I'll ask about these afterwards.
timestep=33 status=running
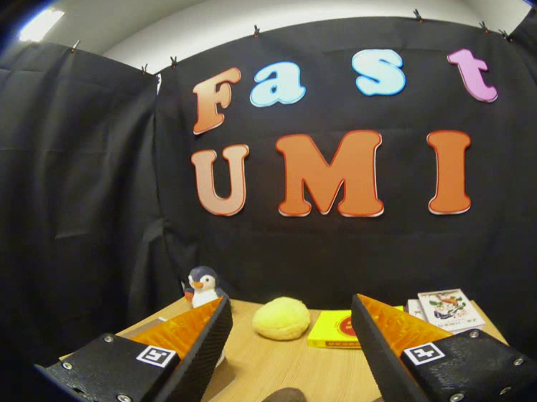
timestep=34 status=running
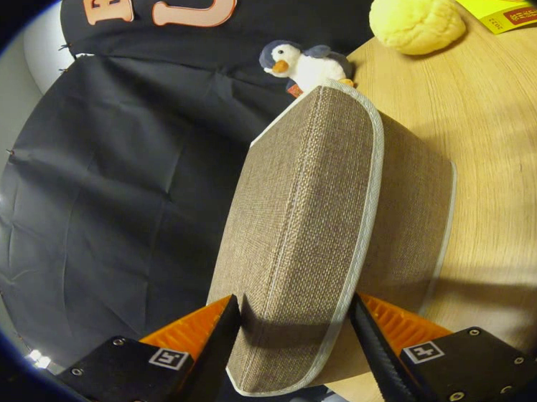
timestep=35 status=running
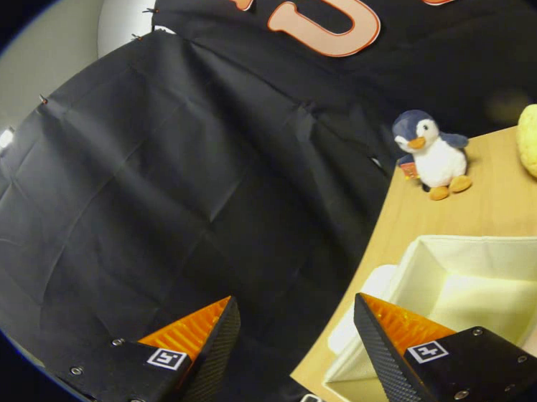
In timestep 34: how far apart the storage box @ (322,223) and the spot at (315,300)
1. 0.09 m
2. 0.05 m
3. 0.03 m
2
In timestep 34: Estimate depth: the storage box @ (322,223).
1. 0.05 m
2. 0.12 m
2
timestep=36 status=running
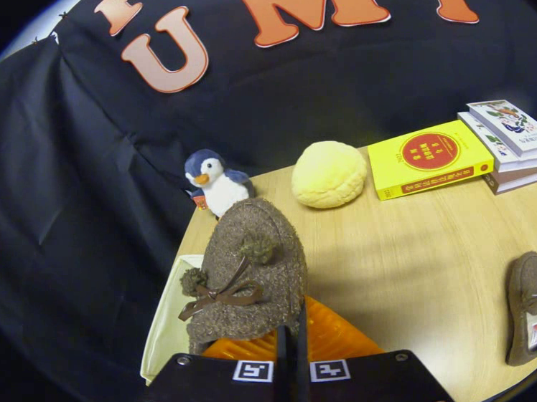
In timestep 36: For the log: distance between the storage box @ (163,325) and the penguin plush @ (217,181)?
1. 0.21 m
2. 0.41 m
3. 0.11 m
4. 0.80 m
2
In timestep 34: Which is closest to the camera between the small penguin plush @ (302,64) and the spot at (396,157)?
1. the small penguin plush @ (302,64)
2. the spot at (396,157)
2
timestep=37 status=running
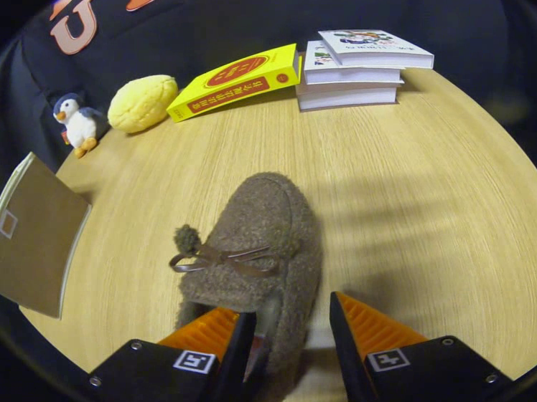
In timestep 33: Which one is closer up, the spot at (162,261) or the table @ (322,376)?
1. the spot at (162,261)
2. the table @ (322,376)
2
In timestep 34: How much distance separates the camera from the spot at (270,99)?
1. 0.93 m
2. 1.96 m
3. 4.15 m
1
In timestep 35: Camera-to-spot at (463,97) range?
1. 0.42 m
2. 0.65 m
1
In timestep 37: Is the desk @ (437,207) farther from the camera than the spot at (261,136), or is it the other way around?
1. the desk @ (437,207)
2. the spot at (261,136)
2
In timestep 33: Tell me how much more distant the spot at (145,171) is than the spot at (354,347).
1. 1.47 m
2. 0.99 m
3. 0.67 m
3
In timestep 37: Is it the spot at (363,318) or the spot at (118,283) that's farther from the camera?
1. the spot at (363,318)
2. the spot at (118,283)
2
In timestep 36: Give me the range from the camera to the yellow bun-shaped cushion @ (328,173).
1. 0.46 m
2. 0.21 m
1
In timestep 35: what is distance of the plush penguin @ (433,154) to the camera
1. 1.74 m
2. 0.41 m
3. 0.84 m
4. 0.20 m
2
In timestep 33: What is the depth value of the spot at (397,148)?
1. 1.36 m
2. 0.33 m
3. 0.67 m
3
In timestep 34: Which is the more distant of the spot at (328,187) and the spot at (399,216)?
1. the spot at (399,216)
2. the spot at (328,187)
1
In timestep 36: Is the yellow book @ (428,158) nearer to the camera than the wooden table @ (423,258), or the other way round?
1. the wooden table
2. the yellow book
1
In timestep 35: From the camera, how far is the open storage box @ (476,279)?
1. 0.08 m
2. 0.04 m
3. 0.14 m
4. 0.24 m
4
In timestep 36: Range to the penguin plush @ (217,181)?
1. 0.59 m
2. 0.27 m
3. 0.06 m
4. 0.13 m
1
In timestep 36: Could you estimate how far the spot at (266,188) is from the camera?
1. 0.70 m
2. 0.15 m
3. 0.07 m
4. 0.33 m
1
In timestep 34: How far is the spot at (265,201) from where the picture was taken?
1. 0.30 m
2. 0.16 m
2
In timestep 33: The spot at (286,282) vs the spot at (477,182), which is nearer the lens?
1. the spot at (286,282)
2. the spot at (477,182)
2
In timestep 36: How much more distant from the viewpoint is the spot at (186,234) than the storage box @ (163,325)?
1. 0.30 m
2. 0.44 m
2
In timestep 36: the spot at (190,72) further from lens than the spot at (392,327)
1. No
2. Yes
2
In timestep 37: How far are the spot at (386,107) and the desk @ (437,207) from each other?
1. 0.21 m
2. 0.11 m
1
